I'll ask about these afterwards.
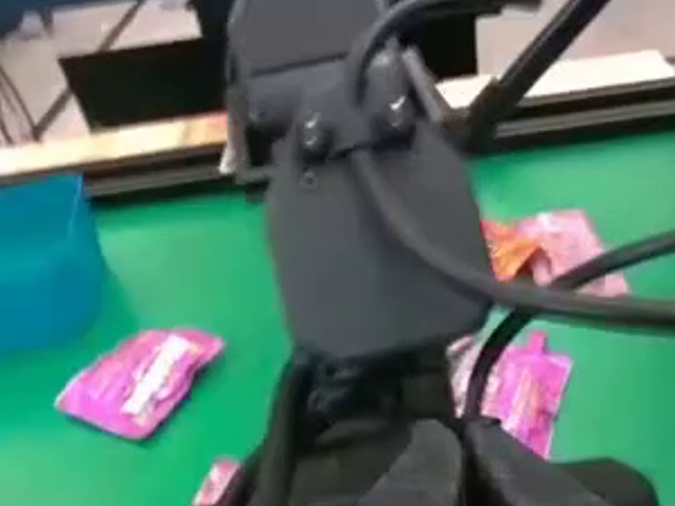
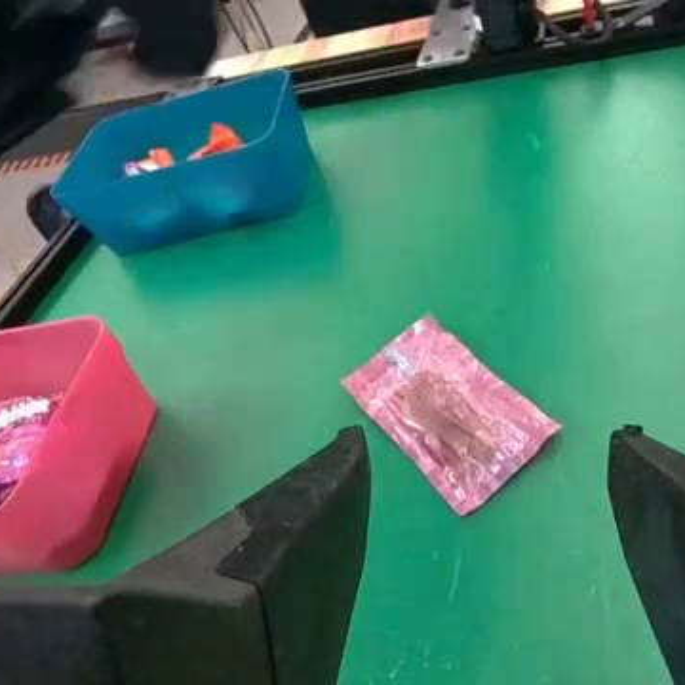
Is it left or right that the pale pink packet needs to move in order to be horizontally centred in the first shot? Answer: right
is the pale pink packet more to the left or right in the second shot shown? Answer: right
